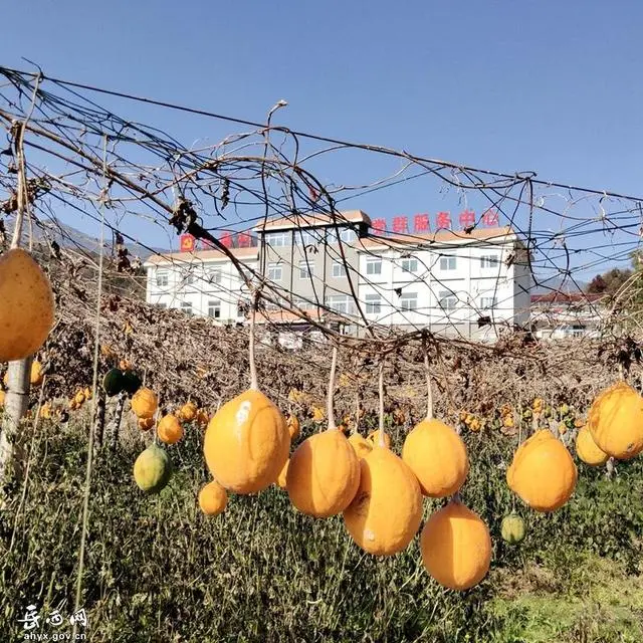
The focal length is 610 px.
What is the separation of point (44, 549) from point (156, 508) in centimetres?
220

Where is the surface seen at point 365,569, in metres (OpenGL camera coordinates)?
(0.32, -1.82, -4.52)

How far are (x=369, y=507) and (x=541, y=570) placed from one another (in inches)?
227

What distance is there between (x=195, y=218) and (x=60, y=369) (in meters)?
6.88

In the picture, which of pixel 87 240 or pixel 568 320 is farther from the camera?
pixel 568 320

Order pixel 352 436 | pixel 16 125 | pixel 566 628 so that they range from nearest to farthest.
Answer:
pixel 16 125
pixel 352 436
pixel 566 628

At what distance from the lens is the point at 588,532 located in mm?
7148

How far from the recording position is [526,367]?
3.31m

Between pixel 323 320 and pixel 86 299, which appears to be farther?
pixel 86 299

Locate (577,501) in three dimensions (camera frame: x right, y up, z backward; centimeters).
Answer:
(333, -235, -798)

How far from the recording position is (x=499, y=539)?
6.82 meters

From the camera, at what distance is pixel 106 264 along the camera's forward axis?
3.99 m

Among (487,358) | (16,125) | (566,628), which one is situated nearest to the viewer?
(16,125)

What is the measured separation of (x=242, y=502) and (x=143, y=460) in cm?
200

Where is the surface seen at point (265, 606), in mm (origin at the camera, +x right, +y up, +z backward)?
(-328, -1675, -3609)

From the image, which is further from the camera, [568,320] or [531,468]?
[568,320]

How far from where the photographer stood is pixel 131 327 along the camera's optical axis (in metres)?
4.62

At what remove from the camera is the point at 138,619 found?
3.31m

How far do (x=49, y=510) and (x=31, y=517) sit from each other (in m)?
0.22

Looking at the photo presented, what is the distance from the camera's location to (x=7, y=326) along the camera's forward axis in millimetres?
1181

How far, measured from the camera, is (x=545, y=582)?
6062 millimetres

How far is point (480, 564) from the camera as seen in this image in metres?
1.77

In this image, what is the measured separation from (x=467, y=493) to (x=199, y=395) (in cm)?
337
